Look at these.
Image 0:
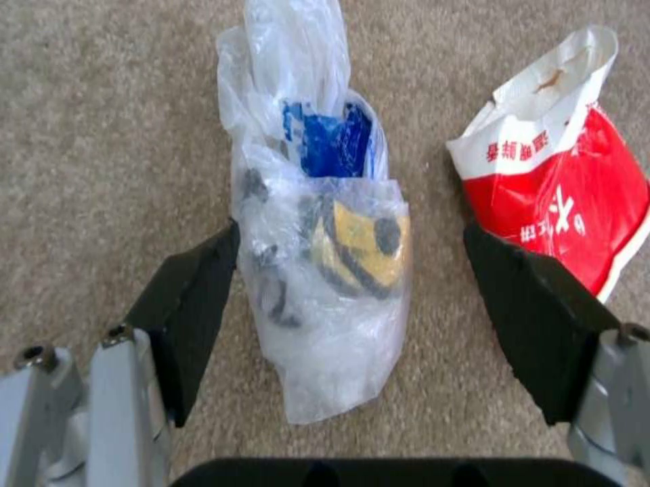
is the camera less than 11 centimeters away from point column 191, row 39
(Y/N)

N

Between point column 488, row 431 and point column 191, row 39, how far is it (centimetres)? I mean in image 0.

distance from point column 191, row 39 to point column 488, row 431 is roughly 23.3 centimeters

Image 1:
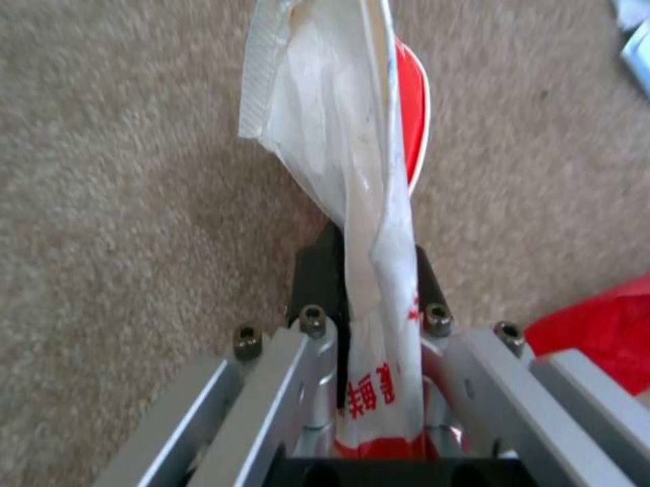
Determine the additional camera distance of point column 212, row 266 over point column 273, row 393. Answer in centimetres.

How much farther point column 212, row 266 is than point column 273, row 393 from the camera: 8.9 centimeters.

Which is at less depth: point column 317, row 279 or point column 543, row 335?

Comparing point column 317, row 279 and point column 543, row 335, the smaller distance from the camera belongs to point column 317, row 279.

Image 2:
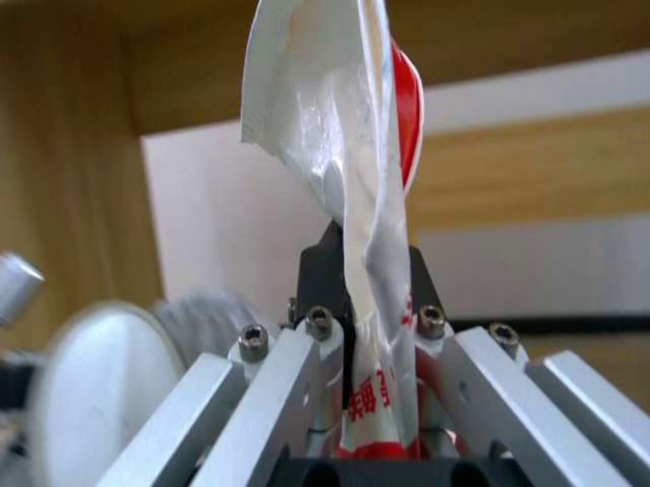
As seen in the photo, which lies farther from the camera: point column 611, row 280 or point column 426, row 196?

Looking at point column 611, row 280 and point column 426, row 196, the one further back is point column 611, row 280.

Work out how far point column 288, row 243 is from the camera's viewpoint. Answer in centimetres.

In camera coordinates, point column 288, row 243 has a depth of 109.1 centimeters.

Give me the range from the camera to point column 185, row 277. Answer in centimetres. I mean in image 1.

Point column 185, row 277 lies at roughly 15.1 centimeters from the camera.

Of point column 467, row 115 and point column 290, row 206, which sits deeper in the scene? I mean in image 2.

In terms of distance to the camera, between point column 467, row 115 and point column 290, row 206 the larger belongs to point column 290, row 206.

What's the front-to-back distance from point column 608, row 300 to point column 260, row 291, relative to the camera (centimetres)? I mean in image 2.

Subtracting the depth of point column 608, row 300 from that of point column 260, row 291 gives 35.0 centimeters.

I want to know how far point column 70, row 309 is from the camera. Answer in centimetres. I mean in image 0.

From the look of it, point column 70, row 309 is 14.5 centimeters from the camera.

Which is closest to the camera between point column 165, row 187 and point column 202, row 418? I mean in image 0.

When point column 165, row 187 and point column 202, row 418 are compared by distance to the camera, the closer is point column 202, row 418.

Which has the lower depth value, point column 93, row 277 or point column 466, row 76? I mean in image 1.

Between point column 466, row 76 and point column 93, row 277, the nearer to the camera turns out to be point column 93, row 277.

